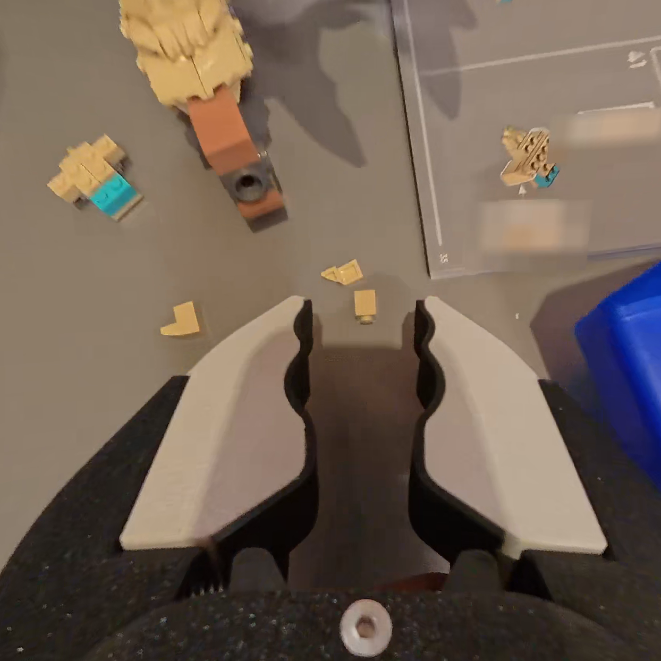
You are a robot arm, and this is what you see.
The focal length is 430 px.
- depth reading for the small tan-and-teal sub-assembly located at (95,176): 189 millimetres
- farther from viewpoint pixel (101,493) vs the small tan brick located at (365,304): the small tan brick located at (365,304)
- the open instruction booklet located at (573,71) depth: 174 millimetres
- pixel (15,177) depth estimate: 214 millimetres
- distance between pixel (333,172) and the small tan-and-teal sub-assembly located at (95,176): 100 millimetres
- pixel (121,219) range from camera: 199 millimetres
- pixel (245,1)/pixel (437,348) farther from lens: pixel (245,1)
